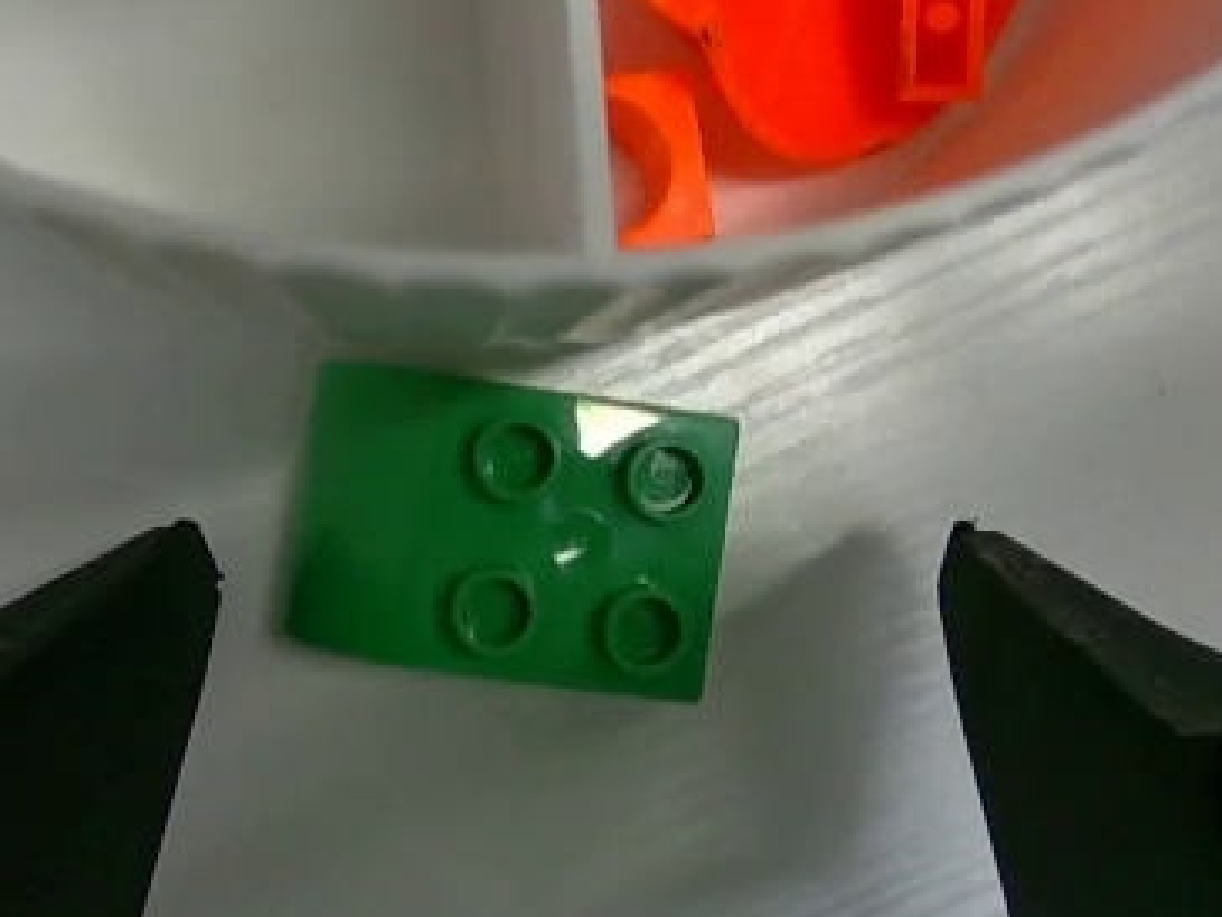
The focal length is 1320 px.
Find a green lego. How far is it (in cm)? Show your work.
Pixel: (508, 532)
Opposite edges: (302, 502), (721, 562)
Size in pixels = sqrt((721 - 302)^2 + (562 - 502)^2) = 423 px
Physical size ≈ 4.8 cm
Distance = focal length * physical size / size in pixels = 1320 * 4.8 / 423 = 15.0 cm
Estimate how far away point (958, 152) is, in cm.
12.2
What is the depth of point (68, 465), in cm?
15.0
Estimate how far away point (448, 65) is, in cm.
14.0
